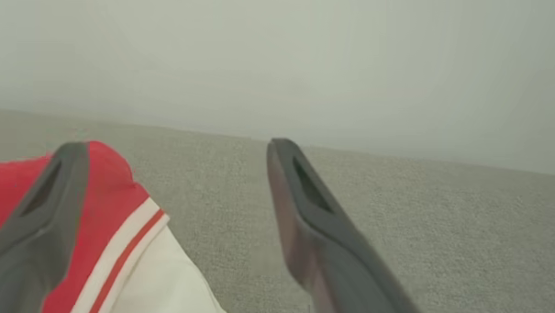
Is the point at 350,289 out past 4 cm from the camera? Yes.
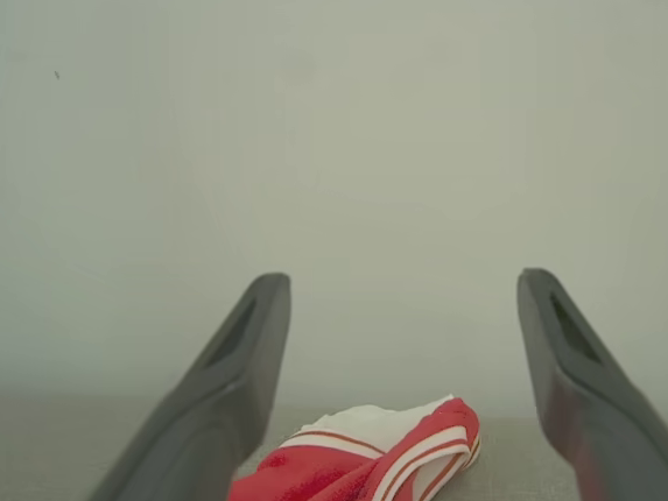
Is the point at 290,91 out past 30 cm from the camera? Yes.
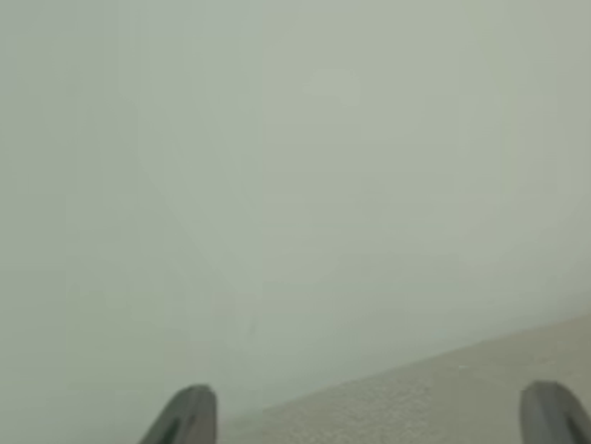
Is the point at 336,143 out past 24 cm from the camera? Yes.
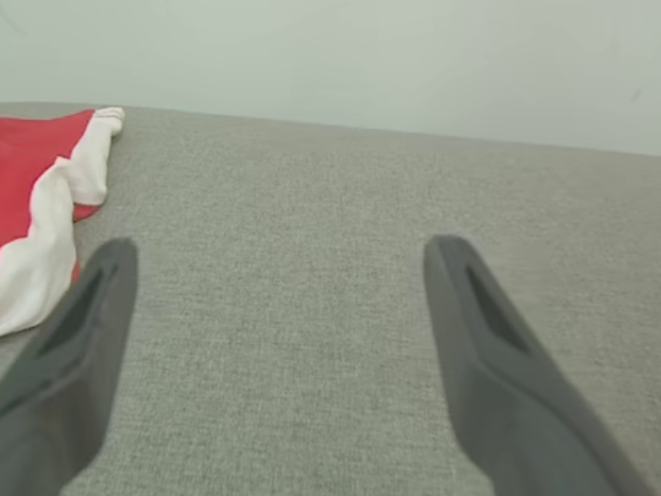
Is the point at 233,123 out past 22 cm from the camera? Yes.
